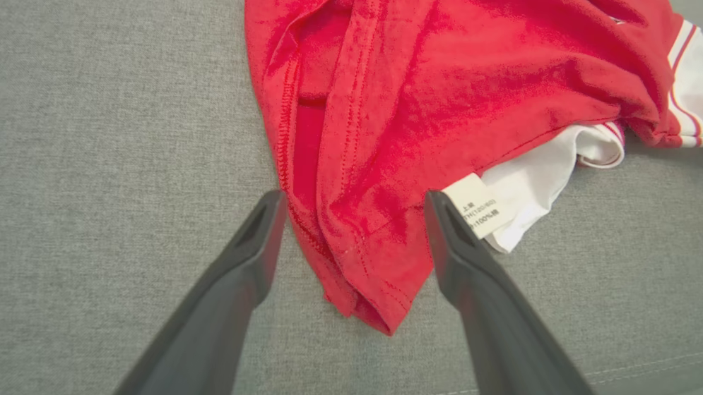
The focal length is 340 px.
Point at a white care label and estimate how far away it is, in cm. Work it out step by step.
Position in the image: (469, 194)
Edges: (459, 180), (495, 230)
Apparent size = √((495 - 459)² + (230 - 180)²) = 62 px
Real size ≈ 2.9 cm
Distance from the camera = focal length · real size / apparent size = 340 · 2.9 / 62 = 15.9 cm
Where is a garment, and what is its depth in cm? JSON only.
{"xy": [434, 53], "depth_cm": 18.8}
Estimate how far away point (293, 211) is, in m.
0.160
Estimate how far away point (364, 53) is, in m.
0.188
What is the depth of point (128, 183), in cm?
16.4
